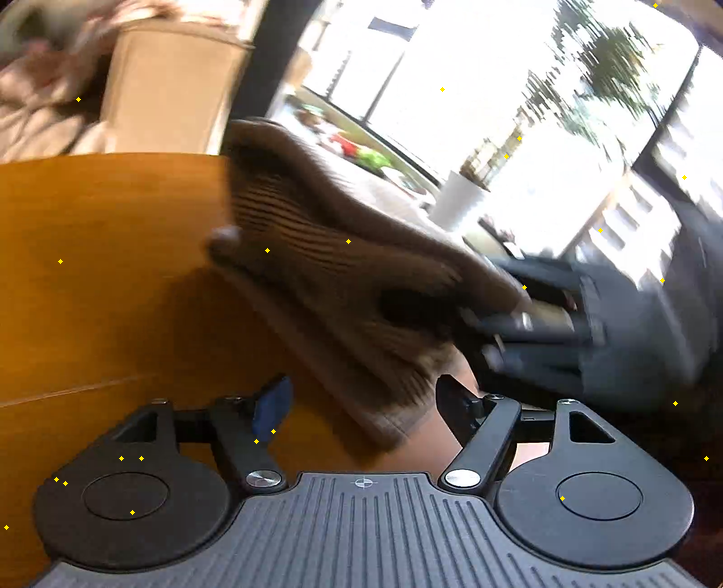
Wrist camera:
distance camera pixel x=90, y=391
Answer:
117 millimetres
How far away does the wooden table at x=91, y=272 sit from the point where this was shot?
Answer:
159 millimetres
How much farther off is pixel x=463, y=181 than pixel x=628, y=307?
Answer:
1544 millimetres
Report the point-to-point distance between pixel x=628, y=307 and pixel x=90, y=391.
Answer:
274 millimetres
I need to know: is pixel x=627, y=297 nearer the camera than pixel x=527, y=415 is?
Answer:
nope
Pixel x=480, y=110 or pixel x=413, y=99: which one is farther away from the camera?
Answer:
pixel x=413, y=99
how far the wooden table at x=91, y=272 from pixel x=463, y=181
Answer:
1788 millimetres
